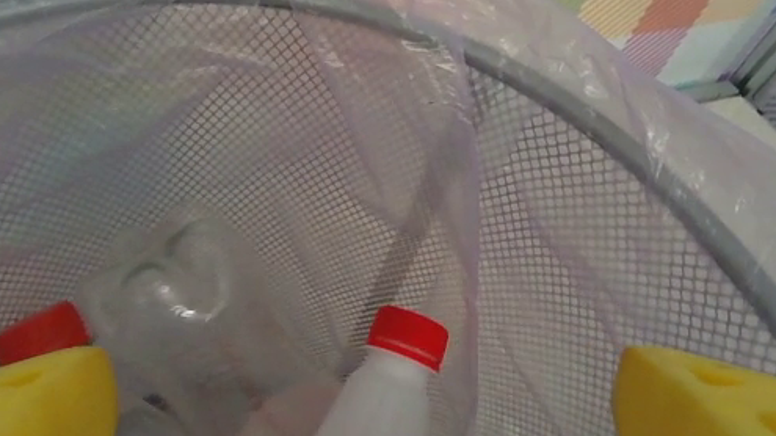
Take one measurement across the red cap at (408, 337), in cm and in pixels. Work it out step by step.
Real size ≈ 1.6 cm
Edges: (402, 354), (418, 314)
Size in pixels = sqrt((418 - 402)^2 + (354 - 314)^2) = 43 px
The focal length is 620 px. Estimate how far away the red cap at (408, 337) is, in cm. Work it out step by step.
Distance from the camera = focal length * real size / size in pixels = 620 * 1.6 / 43 = 23.1 cm
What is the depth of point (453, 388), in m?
0.25
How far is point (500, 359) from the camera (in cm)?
22.9
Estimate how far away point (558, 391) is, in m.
0.21
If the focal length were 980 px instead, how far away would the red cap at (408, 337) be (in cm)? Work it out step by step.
Distance from the camera = focal length * real size / size in pixels = 980 * 1.6 / 43 = 36.5 cm
